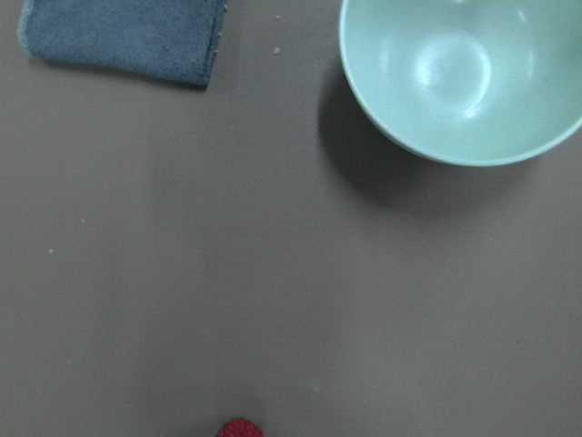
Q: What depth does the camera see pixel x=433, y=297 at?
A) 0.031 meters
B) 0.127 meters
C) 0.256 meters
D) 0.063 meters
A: C
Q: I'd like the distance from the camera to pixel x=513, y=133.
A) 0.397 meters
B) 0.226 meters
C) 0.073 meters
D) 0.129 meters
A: B
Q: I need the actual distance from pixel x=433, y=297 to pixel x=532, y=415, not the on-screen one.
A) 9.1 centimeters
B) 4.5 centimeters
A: A
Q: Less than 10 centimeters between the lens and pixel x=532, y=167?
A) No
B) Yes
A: A
